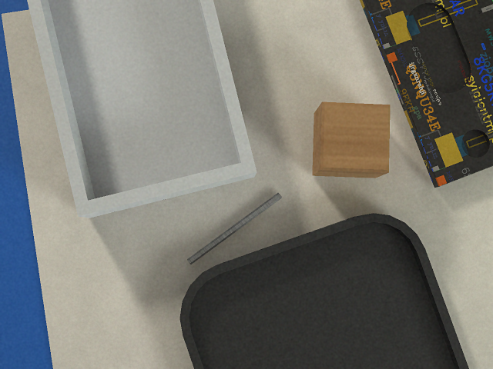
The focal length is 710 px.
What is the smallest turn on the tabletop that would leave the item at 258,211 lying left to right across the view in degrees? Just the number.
36
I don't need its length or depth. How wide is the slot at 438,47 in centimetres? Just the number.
2.8
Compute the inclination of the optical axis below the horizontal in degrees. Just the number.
85
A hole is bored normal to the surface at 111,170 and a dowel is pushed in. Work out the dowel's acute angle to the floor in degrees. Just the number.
90
